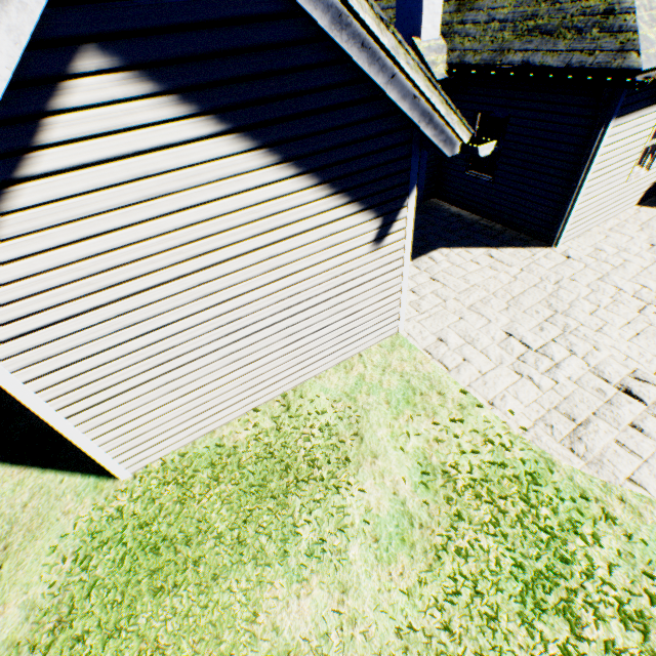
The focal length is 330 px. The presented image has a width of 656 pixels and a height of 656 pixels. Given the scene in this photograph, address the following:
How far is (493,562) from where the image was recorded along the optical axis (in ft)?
12.0

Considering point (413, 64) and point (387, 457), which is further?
point (387, 457)

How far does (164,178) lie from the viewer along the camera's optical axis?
296cm

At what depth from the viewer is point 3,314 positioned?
290 cm

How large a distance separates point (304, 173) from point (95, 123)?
1.89 m

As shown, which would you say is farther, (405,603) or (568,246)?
(568,246)

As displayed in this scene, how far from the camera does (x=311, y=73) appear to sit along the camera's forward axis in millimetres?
3105

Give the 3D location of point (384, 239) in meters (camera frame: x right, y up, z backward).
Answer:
(0.84, 1.30, -4.82)

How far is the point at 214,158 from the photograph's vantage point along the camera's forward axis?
3.08 m

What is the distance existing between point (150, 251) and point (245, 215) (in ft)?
3.36

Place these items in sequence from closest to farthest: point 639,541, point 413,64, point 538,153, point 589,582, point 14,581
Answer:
point 413,64
point 589,582
point 639,541
point 14,581
point 538,153

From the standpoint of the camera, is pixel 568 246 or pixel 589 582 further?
pixel 568 246

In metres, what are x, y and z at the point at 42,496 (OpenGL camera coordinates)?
(-4.08, -2.41, -4.68)

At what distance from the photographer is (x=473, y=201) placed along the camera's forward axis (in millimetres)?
9445

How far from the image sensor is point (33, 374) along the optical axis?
3312mm

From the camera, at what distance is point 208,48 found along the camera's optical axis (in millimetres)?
2625

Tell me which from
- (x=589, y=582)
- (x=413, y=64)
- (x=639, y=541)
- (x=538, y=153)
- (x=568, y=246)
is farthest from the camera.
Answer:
(x=568, y=246)

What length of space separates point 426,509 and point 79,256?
4.69 m

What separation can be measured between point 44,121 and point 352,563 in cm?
501

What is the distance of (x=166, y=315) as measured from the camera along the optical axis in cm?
371

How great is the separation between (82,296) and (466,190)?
382 inches

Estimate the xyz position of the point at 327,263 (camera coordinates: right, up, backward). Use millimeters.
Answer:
(-7, 882, -4516)

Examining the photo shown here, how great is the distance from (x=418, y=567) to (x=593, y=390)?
3.83 metres
